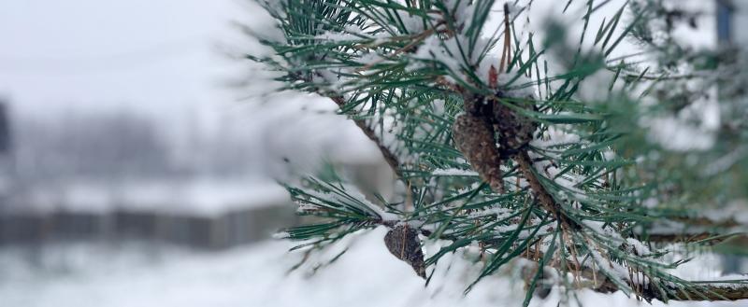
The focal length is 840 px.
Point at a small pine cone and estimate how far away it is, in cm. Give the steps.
Pixel: (479, 148)
Edges: (462, 115), (502, 192)
Apparent size = √((502 - 462)² + (192 - 115)²) = 87 px
Actual size ≈ 4.5 cm
Distance = focal length × actual size / apparent size = 840 × 4.5 / 87 = 43.4 cm
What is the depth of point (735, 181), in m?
0.34
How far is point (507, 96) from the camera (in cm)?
42.6
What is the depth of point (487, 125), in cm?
43.3
